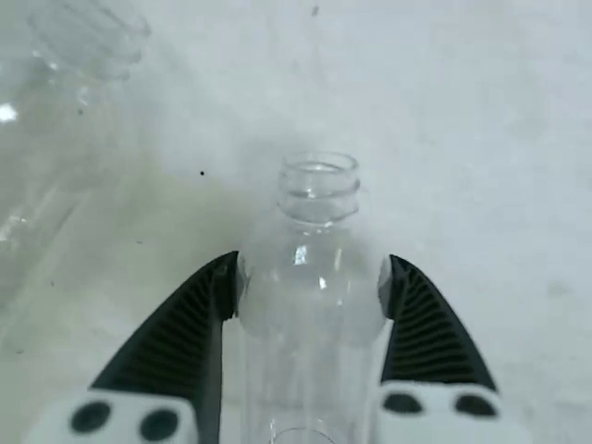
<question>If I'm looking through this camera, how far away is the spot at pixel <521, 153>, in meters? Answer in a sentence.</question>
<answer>From the viewpoint of this photo, the spot at pixel <521, 153> is 0.113 meters away.</answer>
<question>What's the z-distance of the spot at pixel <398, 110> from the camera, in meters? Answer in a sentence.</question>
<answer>Measured from the camera, the spot at pixel <398, 110> is 0.110 meters away.</answer>
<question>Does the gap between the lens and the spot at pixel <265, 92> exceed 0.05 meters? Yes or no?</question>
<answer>yes</answer>
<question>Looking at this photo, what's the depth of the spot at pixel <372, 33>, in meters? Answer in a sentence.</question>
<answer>The camera sees the spot at pixel <372, 33> at a depth of 0.103 meters.</answer>
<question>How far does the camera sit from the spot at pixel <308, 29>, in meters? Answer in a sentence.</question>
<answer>In camera coordinates, the spot at pixel <308, 29> has a depth of 0.103 meters.</answer>
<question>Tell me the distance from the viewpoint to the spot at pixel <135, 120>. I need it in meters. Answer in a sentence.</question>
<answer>The spot at pixel <135, 120> appears at a camera distance of 0.115 meters.</answer>
